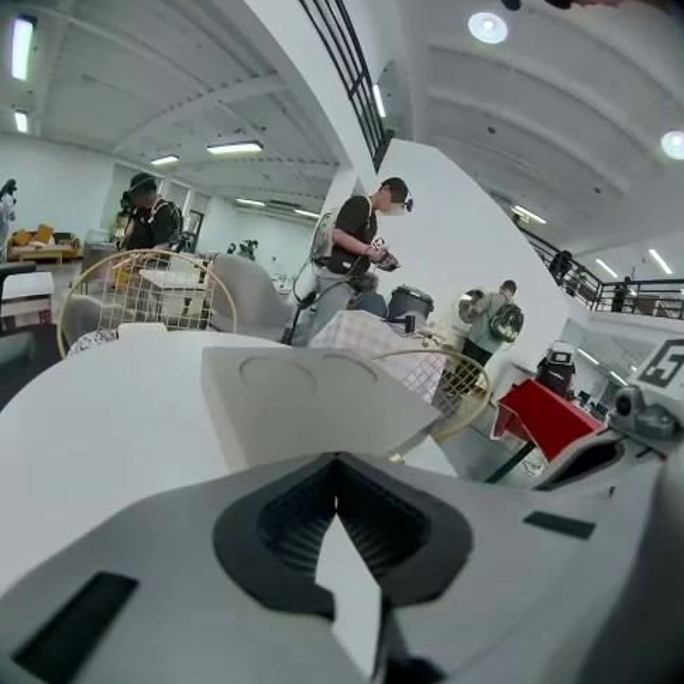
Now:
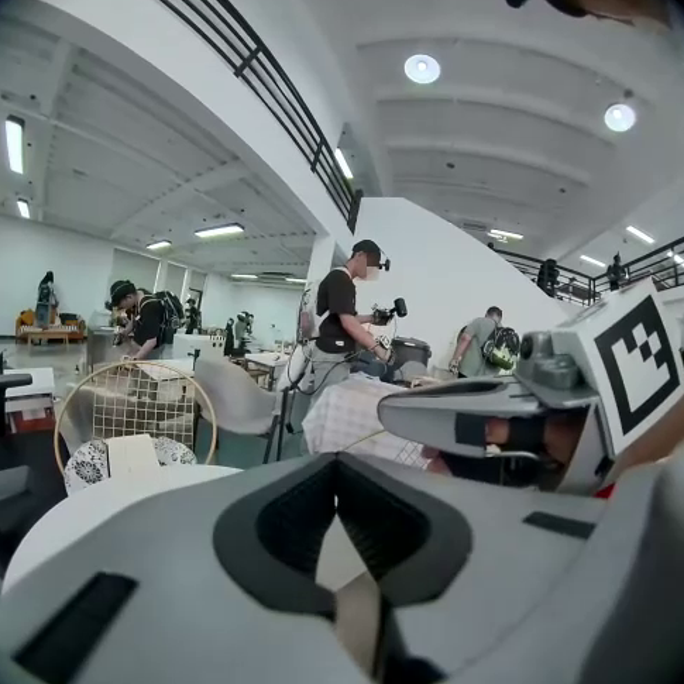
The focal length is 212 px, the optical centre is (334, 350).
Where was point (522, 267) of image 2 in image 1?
[540, 251]
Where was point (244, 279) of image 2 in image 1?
[250, 206]
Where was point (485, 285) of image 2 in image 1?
[502, 258]
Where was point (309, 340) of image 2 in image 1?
[321, 260]
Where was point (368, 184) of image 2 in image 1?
[402, 127]
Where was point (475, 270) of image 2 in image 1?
[493, 238]
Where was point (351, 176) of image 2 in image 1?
[384, 116]
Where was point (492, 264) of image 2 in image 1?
[513, 240]
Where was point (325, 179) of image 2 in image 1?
[359, 111]
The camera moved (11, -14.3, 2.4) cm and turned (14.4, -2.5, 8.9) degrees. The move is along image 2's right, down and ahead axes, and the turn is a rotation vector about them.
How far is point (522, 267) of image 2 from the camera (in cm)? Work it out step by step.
Match in image 1: (540, 251)
Lens distortion: too large to triangulate
Depth: about 388.6 cm
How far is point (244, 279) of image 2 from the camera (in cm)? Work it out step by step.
Match in image 1: (250, 206)
Lens distortion: too large to triangulate
Depth: about 580.9 cm
